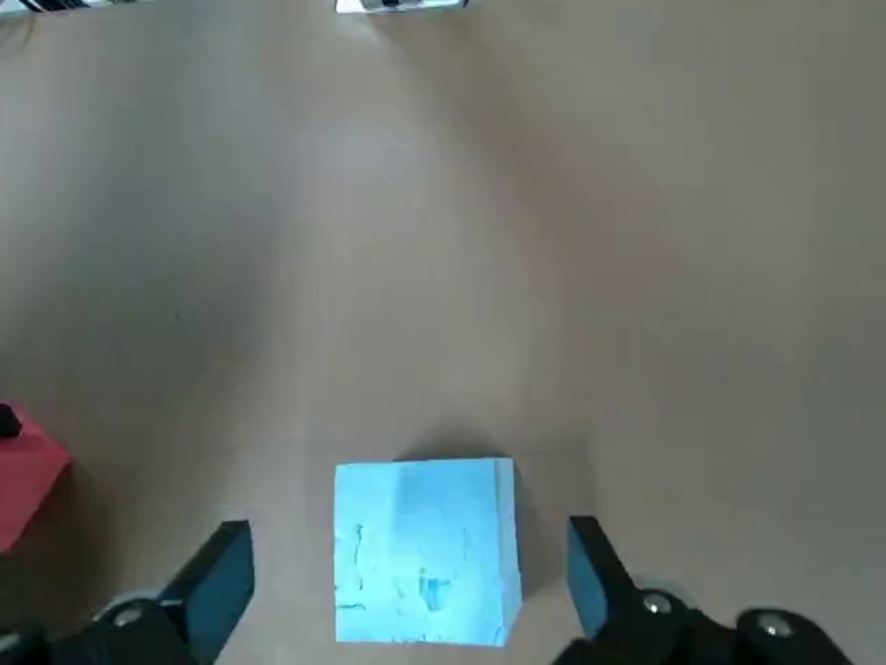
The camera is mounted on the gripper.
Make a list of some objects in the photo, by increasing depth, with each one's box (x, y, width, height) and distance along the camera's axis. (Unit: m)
light blue cube: [335, 459, 187, 188]; 0.176 m
red block: [0, 405, 71, 148]; 0.273 m

